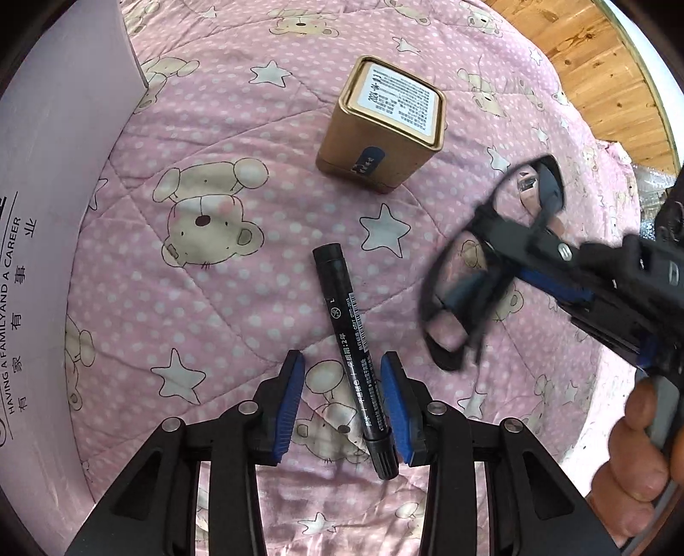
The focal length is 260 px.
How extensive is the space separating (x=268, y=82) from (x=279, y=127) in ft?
0.130

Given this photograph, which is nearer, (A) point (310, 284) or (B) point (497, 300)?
(A) point (310, 284)

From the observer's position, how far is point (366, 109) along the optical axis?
8.5 cm

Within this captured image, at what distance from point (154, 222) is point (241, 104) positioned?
0.083m

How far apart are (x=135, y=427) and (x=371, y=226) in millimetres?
172

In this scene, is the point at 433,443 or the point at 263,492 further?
the point at 263,492

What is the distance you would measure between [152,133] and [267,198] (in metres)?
0.088

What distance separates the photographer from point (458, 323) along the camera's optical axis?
14.6 cm

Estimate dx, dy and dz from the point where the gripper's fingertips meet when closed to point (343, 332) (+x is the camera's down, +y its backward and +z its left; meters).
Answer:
(-0.015, 0.009, -0.001)

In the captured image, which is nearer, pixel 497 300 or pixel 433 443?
pixel 433 443

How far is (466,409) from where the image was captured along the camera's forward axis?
0.147m

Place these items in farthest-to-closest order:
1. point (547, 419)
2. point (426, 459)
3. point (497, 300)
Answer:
point (547, 419), point (497, 300), point (426, 459)

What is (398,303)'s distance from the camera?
0.446ft

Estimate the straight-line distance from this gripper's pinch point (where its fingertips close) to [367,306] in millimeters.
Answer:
29

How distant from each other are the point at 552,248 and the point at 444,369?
9.2 cm

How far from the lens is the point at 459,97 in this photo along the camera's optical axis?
15.9 cm

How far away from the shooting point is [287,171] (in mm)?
123

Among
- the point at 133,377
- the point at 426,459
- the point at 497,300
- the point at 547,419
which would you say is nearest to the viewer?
the point at 426,459

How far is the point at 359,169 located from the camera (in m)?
0.120

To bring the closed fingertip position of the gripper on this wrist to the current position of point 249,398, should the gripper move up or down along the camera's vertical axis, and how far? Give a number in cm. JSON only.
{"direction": "down", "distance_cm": 1.8}

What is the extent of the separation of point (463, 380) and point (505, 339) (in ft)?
0.149

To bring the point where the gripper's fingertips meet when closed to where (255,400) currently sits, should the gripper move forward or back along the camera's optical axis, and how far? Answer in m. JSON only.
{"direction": "back", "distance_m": 0.048}

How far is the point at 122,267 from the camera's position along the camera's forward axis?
0.099m

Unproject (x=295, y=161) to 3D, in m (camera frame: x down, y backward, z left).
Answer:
(-0.067, -0.124, 0.024)

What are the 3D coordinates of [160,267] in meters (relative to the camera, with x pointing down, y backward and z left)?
(-0.010, -0.105, 0.088)

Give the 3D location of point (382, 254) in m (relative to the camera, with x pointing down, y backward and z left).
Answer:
(-0.018, -0.134, -0.021)

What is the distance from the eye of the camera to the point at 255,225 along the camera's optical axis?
118 millimetres
